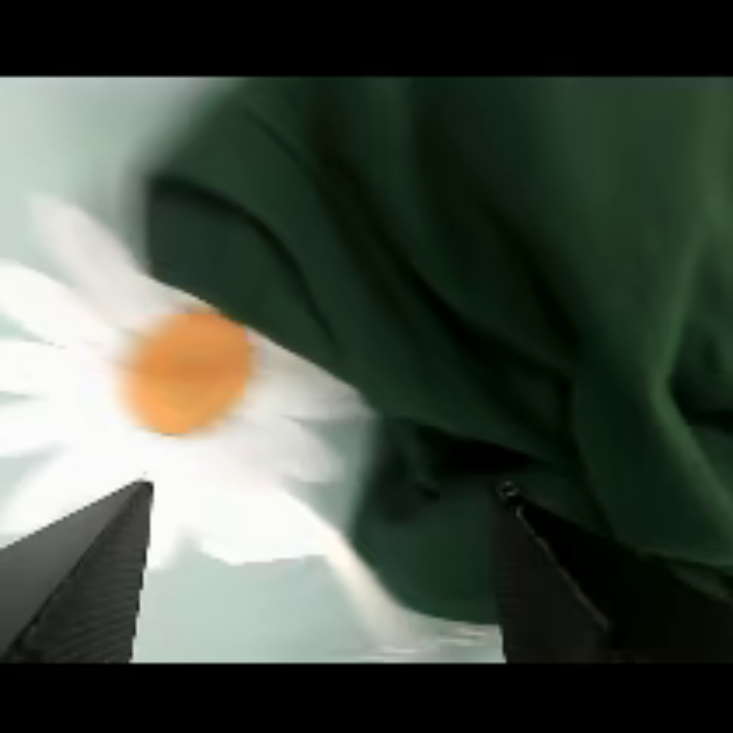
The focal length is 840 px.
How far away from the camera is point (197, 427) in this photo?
9.22 inches

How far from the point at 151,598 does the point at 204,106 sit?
140mm

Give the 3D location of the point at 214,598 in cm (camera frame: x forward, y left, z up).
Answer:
(25.6, 4.7, -7.2)

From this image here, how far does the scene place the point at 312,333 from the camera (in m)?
0.24

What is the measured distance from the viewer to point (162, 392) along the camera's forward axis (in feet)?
0.74

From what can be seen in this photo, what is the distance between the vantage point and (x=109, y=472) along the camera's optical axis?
22.4 cm

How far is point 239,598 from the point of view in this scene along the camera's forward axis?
26.1cm

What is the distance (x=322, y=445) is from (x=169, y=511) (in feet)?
0.17

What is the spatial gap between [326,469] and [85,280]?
96 mm

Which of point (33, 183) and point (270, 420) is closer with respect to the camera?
point (33, 183)

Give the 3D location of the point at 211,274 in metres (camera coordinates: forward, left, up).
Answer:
(0.223, 0.041, 0.025)

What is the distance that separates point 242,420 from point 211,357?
0.02 m

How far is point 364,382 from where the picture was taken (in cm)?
25.5

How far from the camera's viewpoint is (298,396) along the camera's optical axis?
0.816 feet

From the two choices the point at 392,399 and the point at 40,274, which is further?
the point at 392,399

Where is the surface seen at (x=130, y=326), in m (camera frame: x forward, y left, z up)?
(0.216, 0.061, 0.010)

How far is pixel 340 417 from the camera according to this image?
0.849 feet

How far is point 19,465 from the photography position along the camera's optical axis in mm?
211

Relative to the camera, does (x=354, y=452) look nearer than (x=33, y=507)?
No
